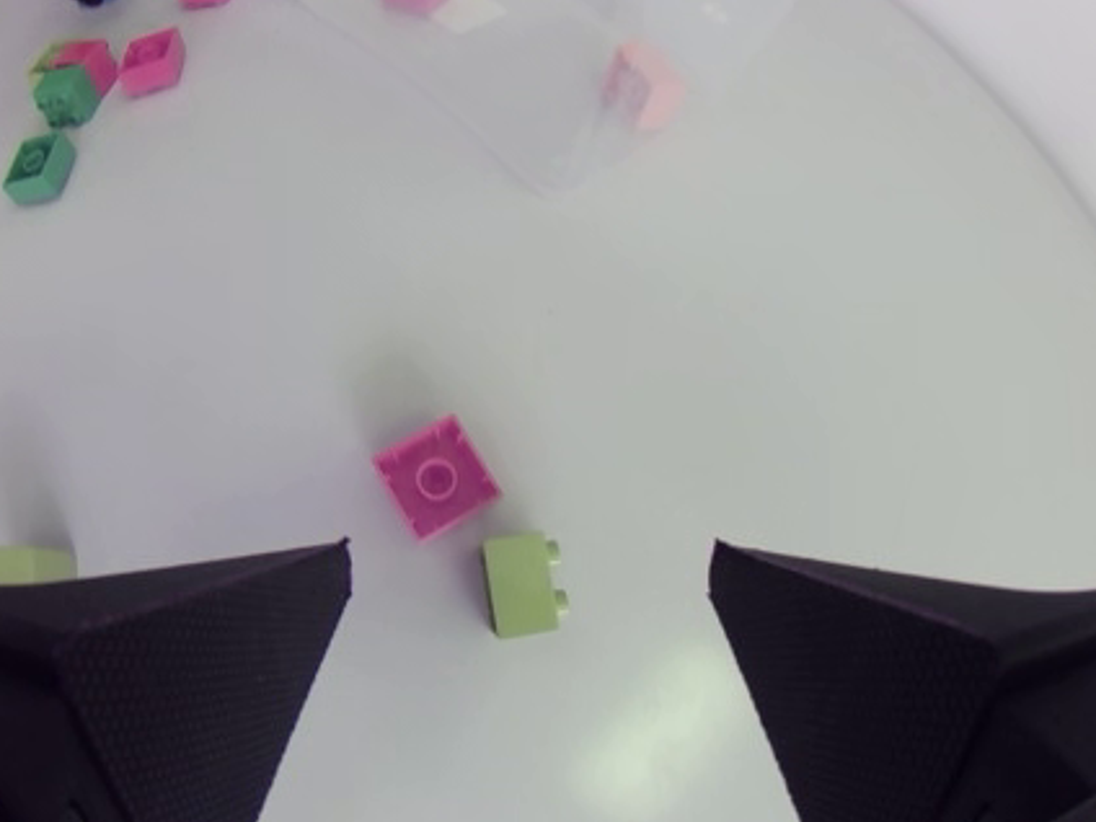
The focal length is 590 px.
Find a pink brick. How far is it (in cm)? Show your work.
Pixel: (432, 471)
Endpoints: (411, 435), (461, 519)
Size in pixels = √((461 - 411)² + (519 - 435)²) = 98 px
Real size ≈ 3.3 cm
Depth = focal length · real size / size in pixels = 590 · 3.3 / 98 = 19.9 cm
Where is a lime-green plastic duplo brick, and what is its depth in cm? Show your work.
Pixel: (528, 603)
Endpoints: (519, 536), (532, 631)
Size in pixels = √((532 - 519)² + (631 - 536)²) = 96 px
Real size ≈ 2.9 cm
Depth = focal length · real size / size in pixels = 590 · 2.9 / 96 = 17.8 cm
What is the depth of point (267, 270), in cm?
22.0
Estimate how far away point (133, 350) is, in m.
0.202
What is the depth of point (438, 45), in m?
0.267
